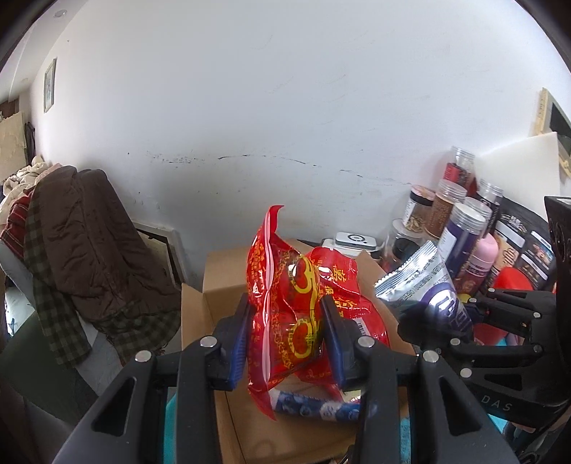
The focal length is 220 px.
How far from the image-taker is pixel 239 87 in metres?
0.433

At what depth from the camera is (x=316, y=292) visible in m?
0.103

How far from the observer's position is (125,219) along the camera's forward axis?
0.576 meters

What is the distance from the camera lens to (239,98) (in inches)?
17.61

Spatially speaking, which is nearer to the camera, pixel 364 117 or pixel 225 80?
pixel 364 117

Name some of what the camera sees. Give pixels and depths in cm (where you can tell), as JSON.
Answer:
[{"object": "red snack bag", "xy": [285, 307], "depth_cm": 9.2}, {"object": "brown coat", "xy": [86, 243]}, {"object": "blue-and-white packet", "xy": [314, 407], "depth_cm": 20.0}, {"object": "open cardboard box", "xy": [221, 287], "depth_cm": 28.9}]

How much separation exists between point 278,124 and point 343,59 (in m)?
0.211

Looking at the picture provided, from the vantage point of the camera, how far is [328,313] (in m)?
0.097

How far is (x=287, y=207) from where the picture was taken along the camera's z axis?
558mm

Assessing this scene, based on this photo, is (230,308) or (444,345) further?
(230,308)

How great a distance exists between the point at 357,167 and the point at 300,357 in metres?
0.444

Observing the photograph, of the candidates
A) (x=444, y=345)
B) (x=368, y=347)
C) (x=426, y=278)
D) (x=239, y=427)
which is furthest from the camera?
(x=239, y=427)

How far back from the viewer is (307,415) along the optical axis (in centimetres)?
19.6

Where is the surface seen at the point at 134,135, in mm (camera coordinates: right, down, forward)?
(-521, -340, 584)

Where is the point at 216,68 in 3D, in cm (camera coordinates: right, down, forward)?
(-16.8, -40.4, 41.8)

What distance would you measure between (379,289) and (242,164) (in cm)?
47.0

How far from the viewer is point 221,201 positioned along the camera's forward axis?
0.609 metres

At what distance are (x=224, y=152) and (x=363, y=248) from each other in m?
0.415
